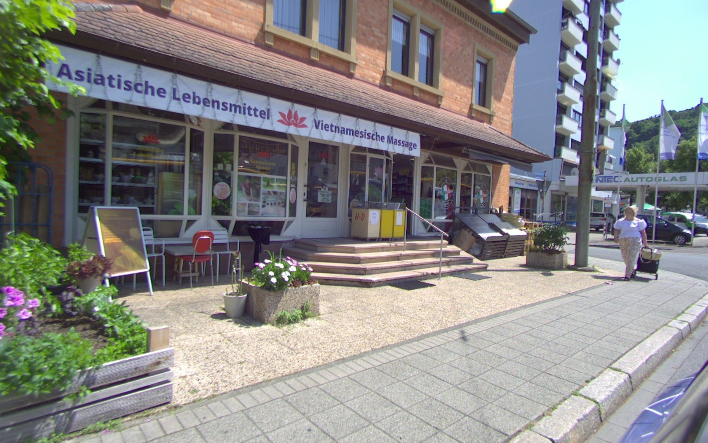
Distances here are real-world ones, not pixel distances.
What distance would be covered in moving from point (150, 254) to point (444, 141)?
803cm

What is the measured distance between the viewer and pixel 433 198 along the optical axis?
10539mm

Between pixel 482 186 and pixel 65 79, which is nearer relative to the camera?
pixel 65 79

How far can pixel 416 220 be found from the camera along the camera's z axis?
35.5ft

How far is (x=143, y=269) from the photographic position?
515cm

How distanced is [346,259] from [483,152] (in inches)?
219

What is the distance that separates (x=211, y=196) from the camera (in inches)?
272

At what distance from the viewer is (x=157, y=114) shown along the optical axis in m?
6.32

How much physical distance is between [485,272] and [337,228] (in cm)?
345

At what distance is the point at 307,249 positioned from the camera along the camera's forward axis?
24.5 feet

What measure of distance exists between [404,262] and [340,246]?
4.19ft

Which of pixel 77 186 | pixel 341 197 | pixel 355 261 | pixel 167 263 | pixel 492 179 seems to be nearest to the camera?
pixel 77 186

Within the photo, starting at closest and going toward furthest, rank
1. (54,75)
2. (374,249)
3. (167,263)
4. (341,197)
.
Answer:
1. (54,75)
2. (167,263)
3. (374,249)
4. (341,197)

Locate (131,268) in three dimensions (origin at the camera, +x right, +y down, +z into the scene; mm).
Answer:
(-2934, 602, 5054)

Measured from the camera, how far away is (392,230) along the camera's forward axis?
8974mm

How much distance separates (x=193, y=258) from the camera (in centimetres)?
574

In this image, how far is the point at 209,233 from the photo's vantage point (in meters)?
6.90

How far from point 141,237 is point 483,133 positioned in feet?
28.8

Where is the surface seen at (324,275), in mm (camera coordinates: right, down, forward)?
(-502, 881, 6607)

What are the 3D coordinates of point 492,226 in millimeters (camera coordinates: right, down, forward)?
(4174, 152, 11680)

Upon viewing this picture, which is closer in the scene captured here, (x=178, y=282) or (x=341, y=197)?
(x=178, y=282)

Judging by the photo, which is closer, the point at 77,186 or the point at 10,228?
the point at 10,228

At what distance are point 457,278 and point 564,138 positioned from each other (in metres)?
34.1
